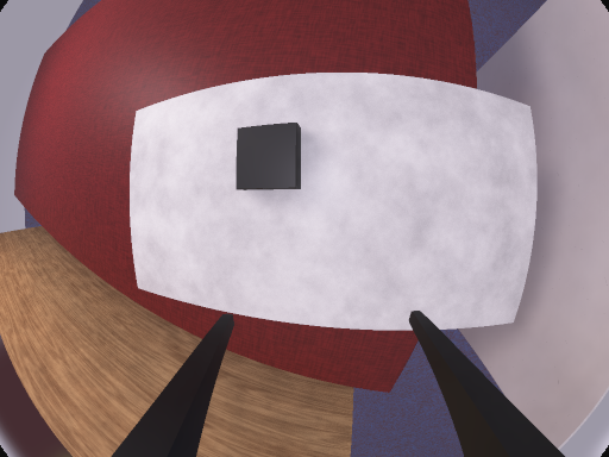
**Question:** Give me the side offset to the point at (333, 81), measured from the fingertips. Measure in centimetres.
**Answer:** 2.5 centimetres right

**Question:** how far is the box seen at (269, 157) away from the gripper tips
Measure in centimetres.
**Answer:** 18.6 centimetres

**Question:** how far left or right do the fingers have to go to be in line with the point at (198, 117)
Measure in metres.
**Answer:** 0.158 metres left

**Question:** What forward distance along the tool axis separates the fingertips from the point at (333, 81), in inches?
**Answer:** 7.6 inches

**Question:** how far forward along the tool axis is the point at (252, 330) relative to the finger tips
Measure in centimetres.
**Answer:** 15.6 centimetres

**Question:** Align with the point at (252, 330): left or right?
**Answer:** left

